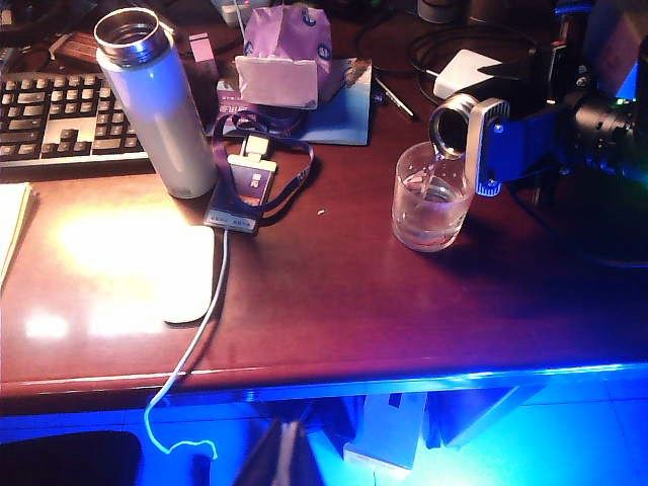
point x=287, y=171 depth - 0.557 m
estimated depth of point x=261, y=371 - 0.436 m
point x=325, y=158 depth (from camera) - 0.569 m
distance point x=124, y=15 to point x=43, y=282 - 0.285 m
depth at point x=49, y=42 - 0.662 m
sensor-to-point x=43, y=282 distance - 0.489 m
greater camera distance (point x=124, y=15, point x=430, y=413) - point x=430, y=413
